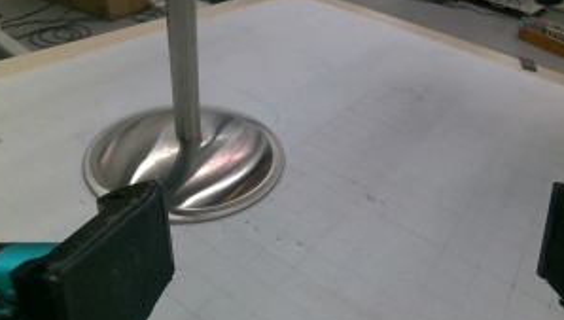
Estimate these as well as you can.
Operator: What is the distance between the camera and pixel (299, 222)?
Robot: about 28.2 cm
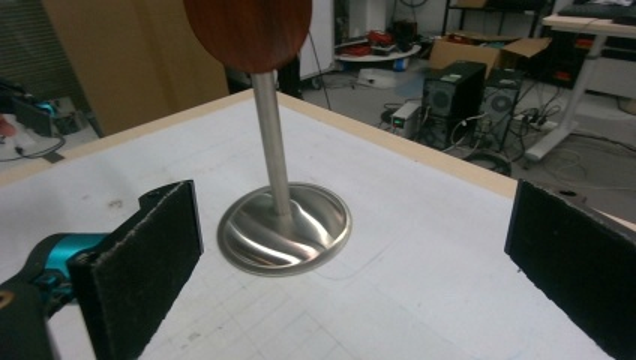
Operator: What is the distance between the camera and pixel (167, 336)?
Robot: about 26.1 cm
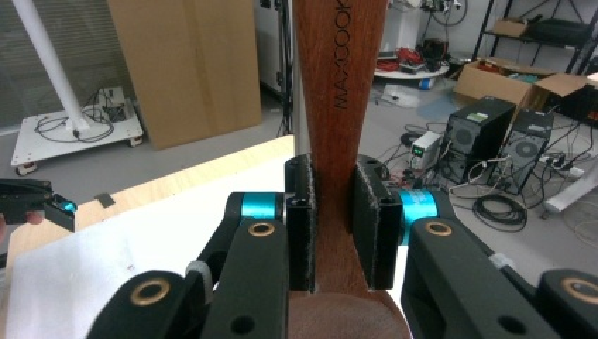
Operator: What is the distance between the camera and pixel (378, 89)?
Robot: about 276.0 cm
